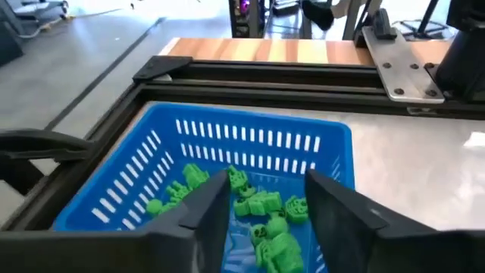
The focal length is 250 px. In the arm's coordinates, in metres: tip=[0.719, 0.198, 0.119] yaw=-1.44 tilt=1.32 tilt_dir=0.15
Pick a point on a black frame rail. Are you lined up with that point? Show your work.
Black frame rail: at (304, 76)
Going straight down, the gripper lands at: (271, 265)
Error right in the picture ~ 0.064 m
Error up in the picture ~ 0.228 m
Picture right, in the arm's axes = (cos(yaw), sin(yaw)) = (cos(-1.44), sin(-1.44)) = (0.130, -0.991)
Picture up, in the arm's axes = (-sin(yaw), cos(yaw)) = (0.991, 0.130)
Move = error right * picture right + error up * picture up = 0.064 * (0.130, -0.991) + 0.228 * (0.991, 0.130) = (0.234, -0.034) m
Target = tip + move = (0.719, 0.198) + (0.234, -0.034) = (0.953, 0.164) m
Length of the move = sqrt(0.234**2 + (-0.034)**2) = 0.236 m
Lined up (within 0.02 m)? 0.236 >= 0.02, so no
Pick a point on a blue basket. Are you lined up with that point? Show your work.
Blue basket: at (258, 124)
Going straight down, the gripper lands at: (271, 265)
Error right in the picture ~ -0.002 m
Error up in the picture ~ 0.080 m
Picture right, in the arm's axes = (cos(yaw), sin(yaw)) = (cos(-1.44), sin(-1.44)) = (0.130, -0.991)
Picture up, in the arm's axes = (-sin(yaw), cos(yaw)) = (0.991, 0.130)
Move = error right * picture right + error up * picture up = -0.002 * (0.130, -0.991) + 0.080 * (0.991, 0.130) = (0.079, 0.012) m
Target = tip + move = (0.719, 0.198) + (0.079, 0.012) = (0.798, 0.210) m
Length of the move = sqrt(0.079**2 + 0.012**2) = 0.080 m
Lined up (within 0.02 m)? 0.080 >= 0.02, so no
